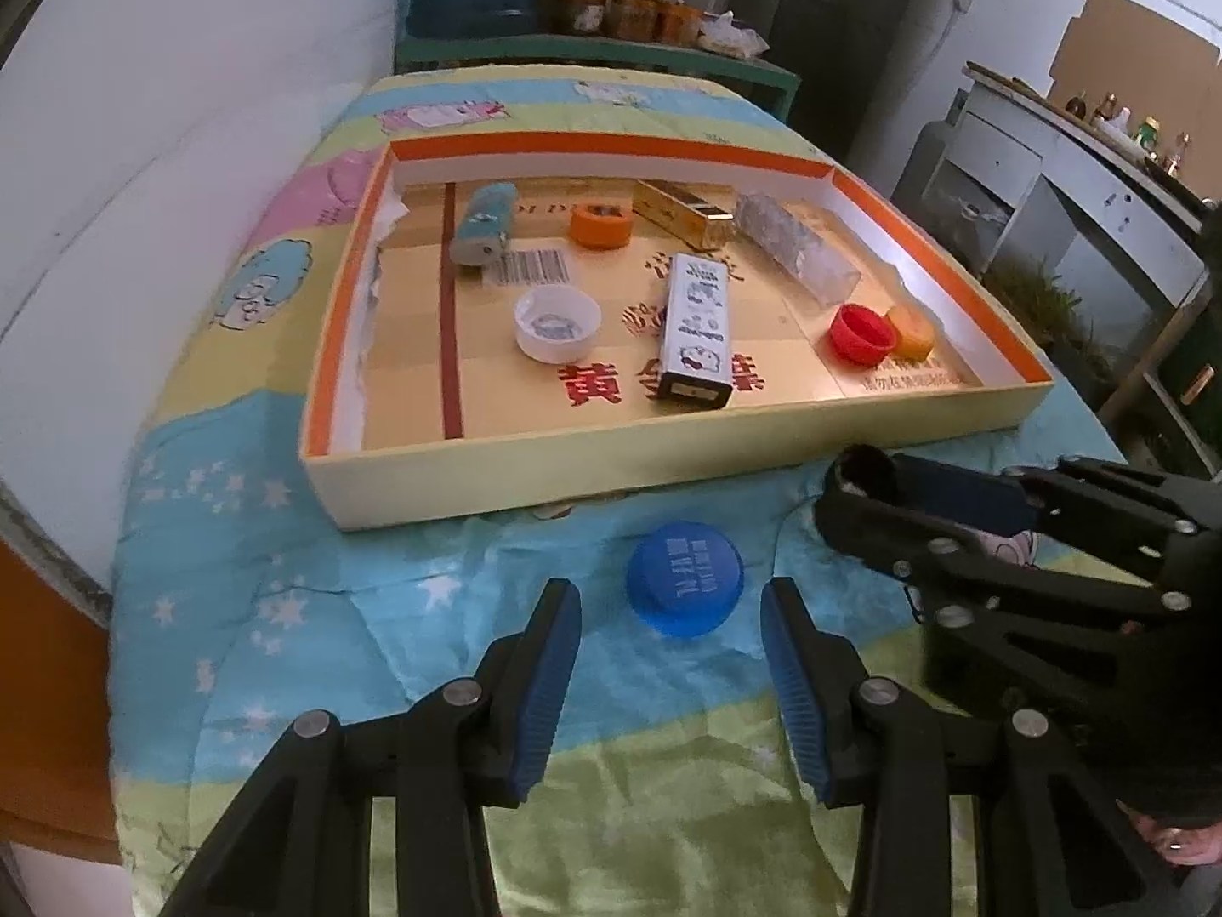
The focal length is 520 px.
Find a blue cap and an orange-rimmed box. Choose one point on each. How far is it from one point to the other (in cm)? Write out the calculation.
Blue cap: at (682, 582), depth ≈ 12.7 cm
Orange-rimmed box: at (427, 417), depth ≈ 15.2 cm
Gap across the image ≈ 9.1 cm
Depth gap = 15.2 - 12.7 = 2.5 cm
Total distance = sqrt(gap across the image^2 + depth gap^2) = sqrt(9.1^2 + 2.5^2) = 9.4 cm
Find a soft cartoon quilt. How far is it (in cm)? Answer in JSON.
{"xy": [673, 839], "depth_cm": 9.7}
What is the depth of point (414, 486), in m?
0.116
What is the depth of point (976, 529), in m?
0.151
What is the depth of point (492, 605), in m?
0.119
